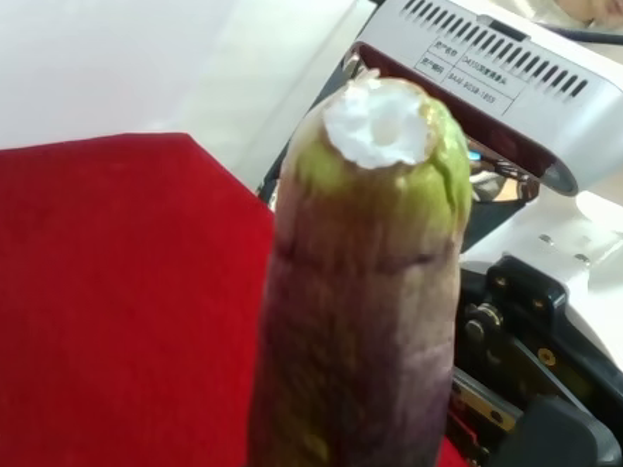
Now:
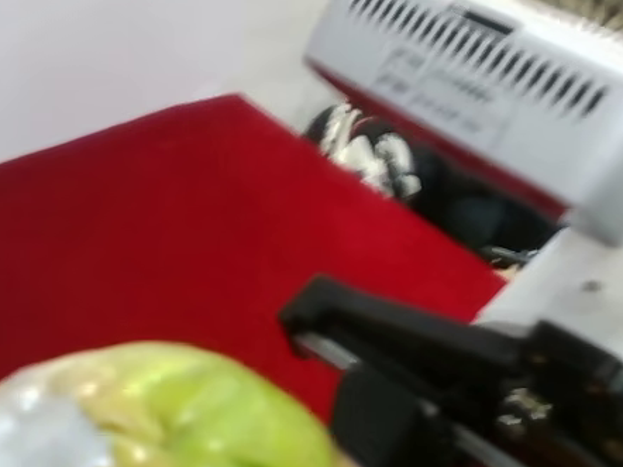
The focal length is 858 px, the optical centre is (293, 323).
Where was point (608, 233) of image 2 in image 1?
[573, 183]
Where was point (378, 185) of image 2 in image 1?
hidden
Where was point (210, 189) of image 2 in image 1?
[156, 212]
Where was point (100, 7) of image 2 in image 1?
[83, 29]
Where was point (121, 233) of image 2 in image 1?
[74, 235]
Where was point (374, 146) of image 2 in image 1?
hidden
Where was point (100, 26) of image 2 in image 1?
[80, 45]
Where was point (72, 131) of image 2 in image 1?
[34, 138]
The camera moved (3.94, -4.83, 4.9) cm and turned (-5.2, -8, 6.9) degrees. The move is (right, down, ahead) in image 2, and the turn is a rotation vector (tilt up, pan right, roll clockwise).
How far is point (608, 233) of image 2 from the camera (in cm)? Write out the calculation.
In image 1: (573, 183)
Lens distortion: small
Without the rotation = (573, 183) rotated by (5.2, 8, -6.9) degrees = (695, 48)
Parallax in y = 48 − 233 = -185 px
Pixels from centre = 48 − 323 = -275 px
Depth = (focal length × move down − pixels from centre × move ahead) ÷ parallax = (858 × (-4.83) − (-275) × 4.9) ÷ (-185) = (-4144.14 − (-1347.5)) ÷ (-185) = -2796.64 ÷ (-185) = 15.1 cm
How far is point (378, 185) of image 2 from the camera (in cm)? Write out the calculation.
In image 1: hidden, so can't triangulate
Depth by eye ≈ 82.6 cm
